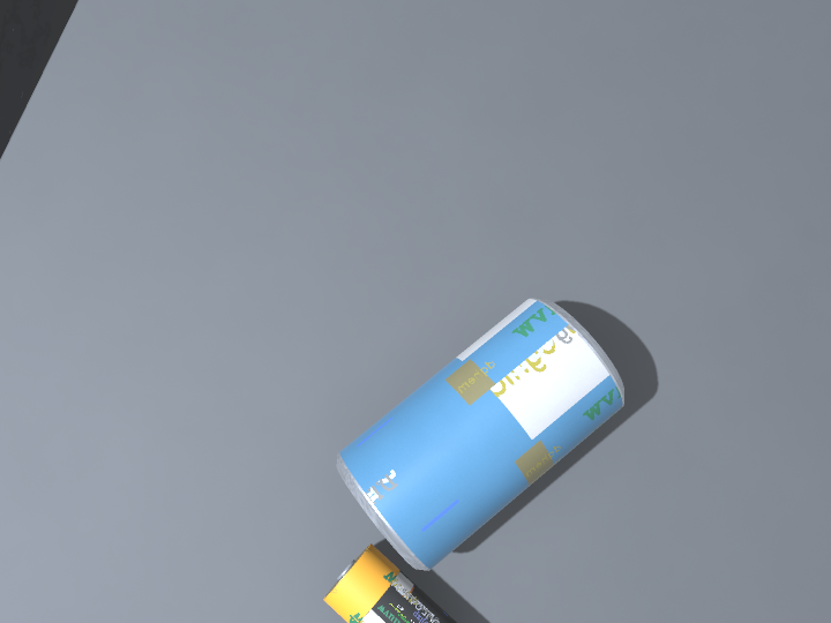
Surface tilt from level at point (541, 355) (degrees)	15
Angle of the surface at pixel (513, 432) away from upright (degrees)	76
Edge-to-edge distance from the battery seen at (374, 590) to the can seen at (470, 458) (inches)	0.3
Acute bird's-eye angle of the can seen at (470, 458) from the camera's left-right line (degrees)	39
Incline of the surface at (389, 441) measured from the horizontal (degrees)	42
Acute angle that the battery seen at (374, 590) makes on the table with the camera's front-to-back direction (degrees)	48
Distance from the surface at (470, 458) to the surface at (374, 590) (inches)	3.1
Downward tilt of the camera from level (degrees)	80
